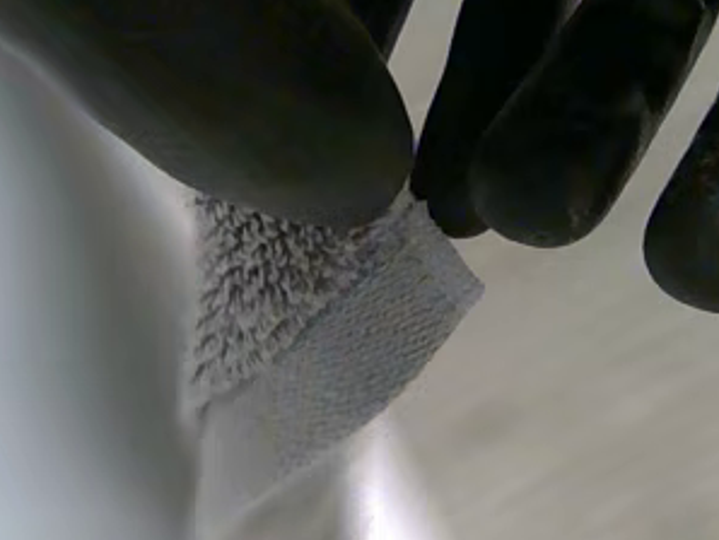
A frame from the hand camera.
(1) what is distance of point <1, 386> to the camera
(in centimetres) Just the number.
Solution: 46.5
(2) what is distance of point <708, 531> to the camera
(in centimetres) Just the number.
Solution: 52.9
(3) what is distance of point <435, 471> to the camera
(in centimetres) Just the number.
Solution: 61.3
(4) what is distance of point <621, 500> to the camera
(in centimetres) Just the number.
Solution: 55.5
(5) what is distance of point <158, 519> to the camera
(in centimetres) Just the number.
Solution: 49.4
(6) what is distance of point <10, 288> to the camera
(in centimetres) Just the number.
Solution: 50.8
